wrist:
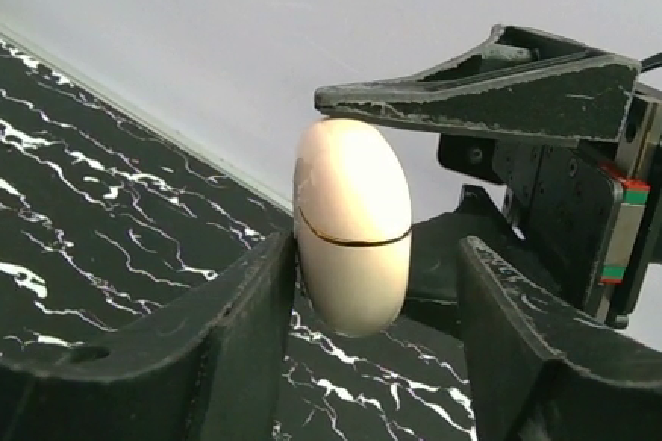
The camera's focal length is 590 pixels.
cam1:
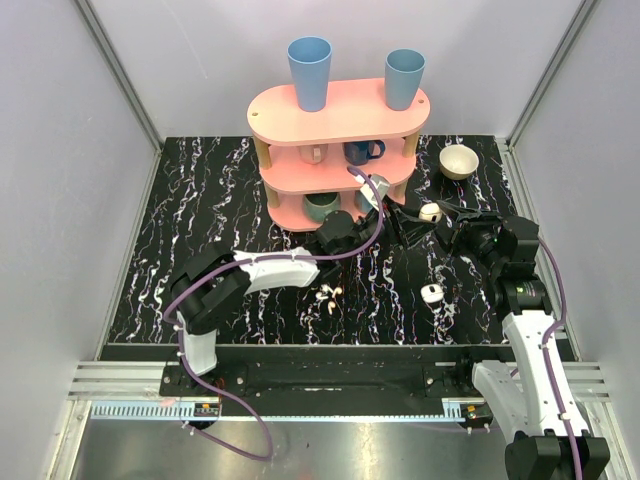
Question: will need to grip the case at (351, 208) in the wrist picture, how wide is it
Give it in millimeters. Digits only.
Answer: 25

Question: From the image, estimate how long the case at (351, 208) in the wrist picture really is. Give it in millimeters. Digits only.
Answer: 48

